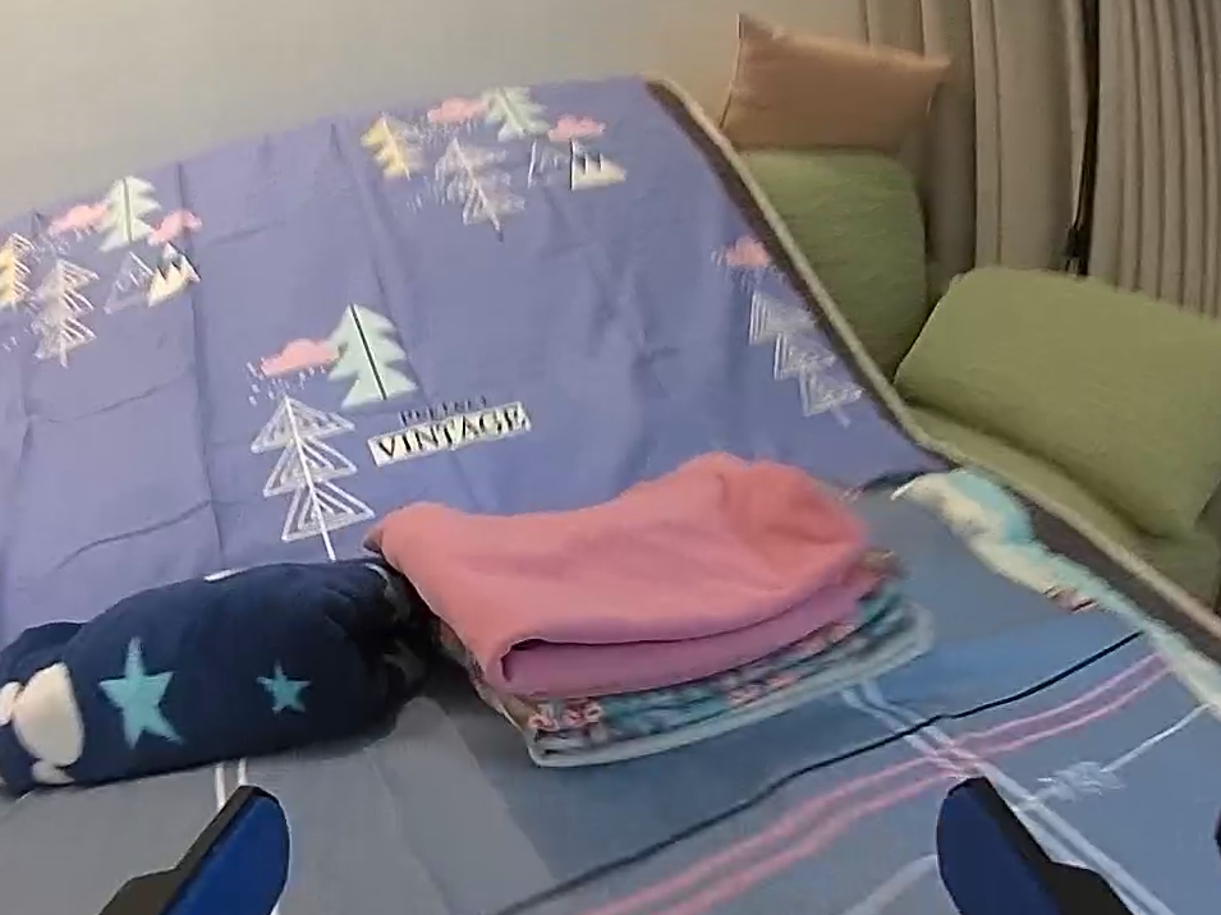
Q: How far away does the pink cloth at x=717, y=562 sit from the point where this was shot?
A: Estimated at 0.361 m.
